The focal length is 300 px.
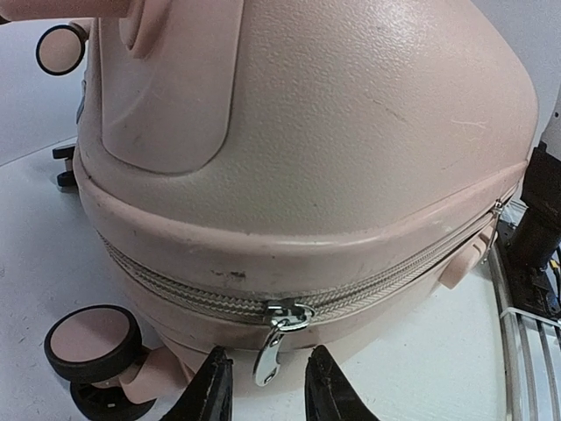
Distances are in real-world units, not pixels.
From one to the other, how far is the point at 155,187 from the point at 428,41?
0.08 m

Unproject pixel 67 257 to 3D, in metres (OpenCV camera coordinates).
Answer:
(-0.189, 0.047, 0.228)

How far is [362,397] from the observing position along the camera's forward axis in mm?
163

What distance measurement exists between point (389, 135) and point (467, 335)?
0.801ft

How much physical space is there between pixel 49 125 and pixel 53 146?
0.07m

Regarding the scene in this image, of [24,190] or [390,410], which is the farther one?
[24,190]

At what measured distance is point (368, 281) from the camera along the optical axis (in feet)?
0.28

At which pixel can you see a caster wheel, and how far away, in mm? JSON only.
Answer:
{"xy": [88, 340], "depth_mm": 114}

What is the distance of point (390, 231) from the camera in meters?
0.08

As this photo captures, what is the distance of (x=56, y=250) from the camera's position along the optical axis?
0.23 m

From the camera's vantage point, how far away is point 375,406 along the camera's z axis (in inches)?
6.20

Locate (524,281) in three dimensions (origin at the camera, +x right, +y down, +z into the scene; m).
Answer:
(0.284, 0.085, 0.249)

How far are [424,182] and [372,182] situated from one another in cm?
2.6

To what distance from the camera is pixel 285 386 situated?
0.369 ft

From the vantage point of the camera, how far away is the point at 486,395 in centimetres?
15.8

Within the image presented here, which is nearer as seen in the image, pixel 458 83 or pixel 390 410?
pixel 458 83

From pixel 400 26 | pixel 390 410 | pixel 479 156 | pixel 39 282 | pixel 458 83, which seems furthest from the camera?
pixel 39 282

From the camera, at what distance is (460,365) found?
0.18 meters
